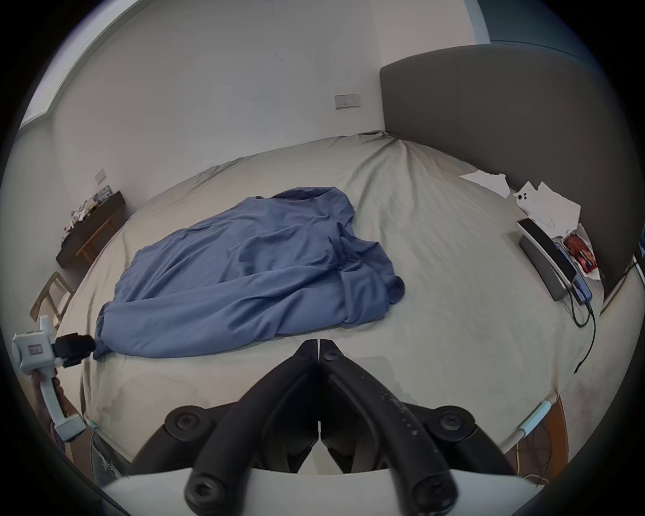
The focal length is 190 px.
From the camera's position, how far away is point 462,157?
0.560 m

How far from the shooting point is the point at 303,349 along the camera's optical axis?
0.303 feet

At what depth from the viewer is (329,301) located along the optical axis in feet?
0.656

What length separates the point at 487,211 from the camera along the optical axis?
320 mm

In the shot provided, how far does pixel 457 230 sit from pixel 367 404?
347 mm

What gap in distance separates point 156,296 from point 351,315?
36.1cm

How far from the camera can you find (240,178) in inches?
28.44

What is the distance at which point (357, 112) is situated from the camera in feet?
3.463

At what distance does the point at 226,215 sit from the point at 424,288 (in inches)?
18.06

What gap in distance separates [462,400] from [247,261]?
0.329m

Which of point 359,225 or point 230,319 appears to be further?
point 359,225

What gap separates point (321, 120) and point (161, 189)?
134.3 centimetres

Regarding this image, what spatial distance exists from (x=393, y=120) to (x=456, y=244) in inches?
44.59

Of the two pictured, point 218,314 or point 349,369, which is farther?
point 218,314

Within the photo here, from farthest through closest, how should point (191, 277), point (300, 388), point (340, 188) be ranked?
1. point (340, 188)
2. point (191, 277)
3. point (300, 388)

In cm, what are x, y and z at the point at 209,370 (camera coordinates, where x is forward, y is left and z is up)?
(17.8, 13.7, -13.6)

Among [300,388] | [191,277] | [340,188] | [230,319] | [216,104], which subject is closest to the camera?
[300,388]

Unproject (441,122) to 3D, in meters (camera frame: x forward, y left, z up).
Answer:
(0.584, -0.519, 0.594)

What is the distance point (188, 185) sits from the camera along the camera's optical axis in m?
0.935

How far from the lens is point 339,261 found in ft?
0.753

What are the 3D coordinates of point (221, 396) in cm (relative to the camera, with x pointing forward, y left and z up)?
(15.6, 11.2, -15.2)

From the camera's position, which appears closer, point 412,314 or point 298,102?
point 412,314

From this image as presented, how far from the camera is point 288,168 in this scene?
27.22 inches
